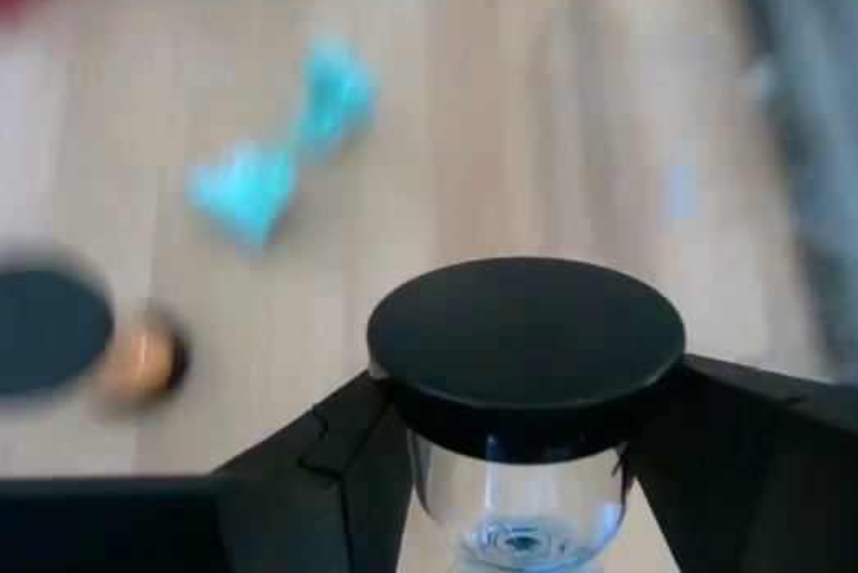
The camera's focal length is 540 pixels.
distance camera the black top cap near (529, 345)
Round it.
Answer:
About 3 inches.
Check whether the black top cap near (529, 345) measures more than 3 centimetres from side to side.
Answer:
Yes.
